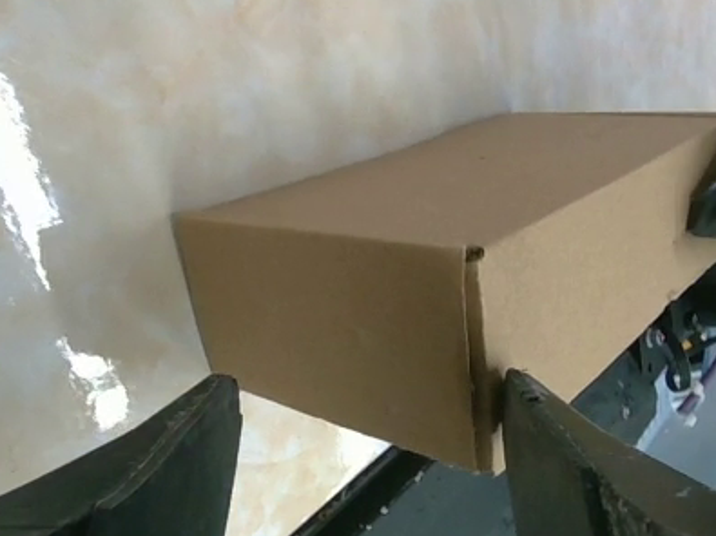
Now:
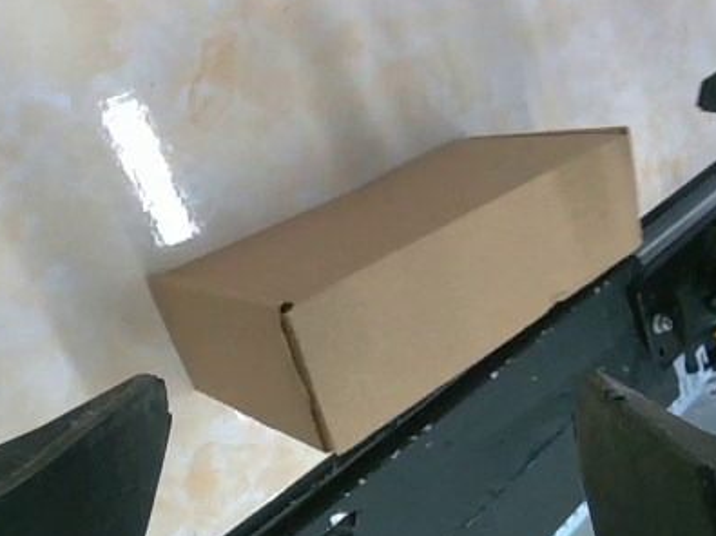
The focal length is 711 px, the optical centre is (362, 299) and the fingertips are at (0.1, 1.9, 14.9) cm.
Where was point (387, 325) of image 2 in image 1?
[555, 297]
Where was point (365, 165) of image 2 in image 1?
[414, 123]
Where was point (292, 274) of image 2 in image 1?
[437, 219]
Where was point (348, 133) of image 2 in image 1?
[402, 79]
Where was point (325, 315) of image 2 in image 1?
[509, 273]
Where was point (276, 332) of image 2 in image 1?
[450, 290]
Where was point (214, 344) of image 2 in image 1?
[282, 317]
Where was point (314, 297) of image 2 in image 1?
[503, 245]
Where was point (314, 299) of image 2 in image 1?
[503, 247]
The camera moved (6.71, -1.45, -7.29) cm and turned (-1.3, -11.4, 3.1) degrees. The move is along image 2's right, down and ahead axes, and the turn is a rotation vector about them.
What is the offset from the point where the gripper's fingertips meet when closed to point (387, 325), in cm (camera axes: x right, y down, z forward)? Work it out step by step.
Match in image 1: (555, 297)
Lens distortion: small
With the camera's turn undone = (555, 297) rotated by (1.3, 11.4, -3.1) degrees = (717, 265)
Parallax in x = 717 − 387 = 330 px
Pixels from centre = 717 − 362 = 355 px
Depth = (focal length × move right − pixels from centre × move ahead) ÷ parallax = (711 × 6.71 − 355 × (-7.29)) ÷ 330 = (4770.81 − (-2587.95)) ÷ 330 = 7358.76 ÷ 330 = 22.3 cm
Right of the camera = (x − centre x) × depth ÷ focal length = (387 − 362) × 22.3 ÷ 711 = 0.8 cm
Down from the camera = (y − centre y) × depth ÷ focal length = (325 − 299) × 22.3 ÷ 711 = 0.8 cm
From the fingertips = (right, down, depth) − fingertips = (0.8, 0.8, 22.3) − (0.1, 1.9, 14.9) = (0.7, -1.1, 7.4) cm
Is that point where the fingertips would close? no
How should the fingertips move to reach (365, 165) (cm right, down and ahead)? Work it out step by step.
Match in image 1: (414, 123)
Lens distortion: small
With the camera's turn undone = (414, 123) rotated by (1.3, 11.4, -3.1) degrees = (550, 93)
Parallax in x = 550 − 365 = 185 px
Pixels from centre = 550 − 362 = 188 px
Depth = (focal length × move right − pixels from centre × move ahead) ÷ parallax = (711 × 6.71 − 188 × (-7.29)) ÷ 185 = (4770.81 − (-1370.52)) ÷ 185 = 6141.33 ÷ 185 = 33.2 cm
Right of the camera = (x − centre x) × depth ÷ focal length = (365 − 362) × 33.2 ÷ 711 = 0.1 cm
Down from the camera = (y − centre y) × depth ÷ focal length = (165 − 299) × 33.2 ÷ 711 = -6.3 cm
From the fingertips = (right, down, depth) − fingertips = (0.1, -6.3, 33.2) − (0.1, 1.9, 14.9) = (0.0, -8.2, 18.3) cm
Is that point where the fingertips would close? no
